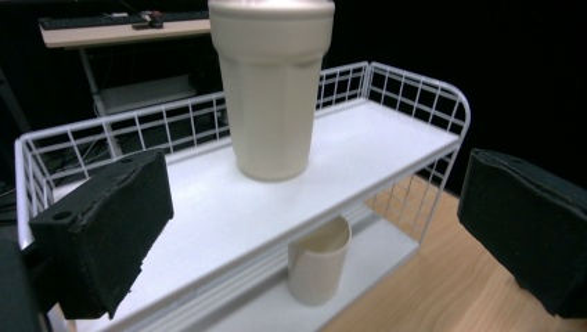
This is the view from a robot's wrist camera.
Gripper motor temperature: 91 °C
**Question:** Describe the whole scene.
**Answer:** A white two-tier rack with wire sides stands on a wood-toned surface, with a pale cup-like container on its top shelf and another on its lower shelf. Two dark gripper fingers reach in from the left and right edges. The background is mostly dark, with a light-topped desk at the upper left.

**Question:** Does pixel (x=22, y=98) appear deeper in the image than the tumbler near (x=273, y=90)?
**Answer:** yes

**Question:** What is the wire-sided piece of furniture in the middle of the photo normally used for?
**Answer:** It is normally used for storing or displaying items on its shelves.

**Question:** Does pixel (x=281, y=201) appear closer to the camera than pixel (x=234, y=32) in this picture?
**Answer:** no

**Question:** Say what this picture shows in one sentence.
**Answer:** A robot gripper's dark fingers are in front of a white two-level rack holding pale cup-like containers.

**Question:** Could you check if the rack near (x=388, y=139) is closer to the camera than 71 centimetres?
**Answer:** yes

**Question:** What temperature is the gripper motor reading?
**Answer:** The gripper motor is reading 91 °C.

